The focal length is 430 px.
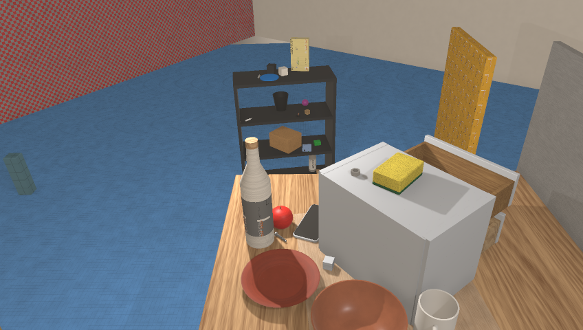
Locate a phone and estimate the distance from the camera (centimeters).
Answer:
[309, 225], 118.2 centimeters

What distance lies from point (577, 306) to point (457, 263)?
0.29 metres

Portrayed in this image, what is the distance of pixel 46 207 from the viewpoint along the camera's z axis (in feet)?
8.26

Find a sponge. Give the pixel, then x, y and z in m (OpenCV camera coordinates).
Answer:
[397,172], at (0.225, 0.017, 0.910)

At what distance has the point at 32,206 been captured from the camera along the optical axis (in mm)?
2534

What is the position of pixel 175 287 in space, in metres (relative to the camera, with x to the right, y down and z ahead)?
(-0.529, 0.560, 1.965)

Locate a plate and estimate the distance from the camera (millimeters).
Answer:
(280, 278), 1027 millimeters

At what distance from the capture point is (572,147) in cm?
111.2

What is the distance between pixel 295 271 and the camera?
104.3 centimetres

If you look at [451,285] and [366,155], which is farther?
[366,155]

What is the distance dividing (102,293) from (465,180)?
1.64 m

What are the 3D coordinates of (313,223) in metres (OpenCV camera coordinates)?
(0.060, 0.162, 1.189)

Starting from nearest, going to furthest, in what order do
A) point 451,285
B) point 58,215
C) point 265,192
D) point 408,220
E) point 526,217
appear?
point 408,220 < point 451,285 < point 265,192 < point 526,217 < point 58,215

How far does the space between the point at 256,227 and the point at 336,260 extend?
216mm

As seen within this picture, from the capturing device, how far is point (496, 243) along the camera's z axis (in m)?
1.08

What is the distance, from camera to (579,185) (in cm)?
108.6

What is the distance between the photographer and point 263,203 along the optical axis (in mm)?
1055

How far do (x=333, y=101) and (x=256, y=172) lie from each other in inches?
55.44

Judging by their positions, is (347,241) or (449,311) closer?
(449,311)

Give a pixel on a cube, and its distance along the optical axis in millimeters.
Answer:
(328, 262), 1038 millimeters

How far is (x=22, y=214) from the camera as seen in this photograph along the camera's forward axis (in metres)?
2.47
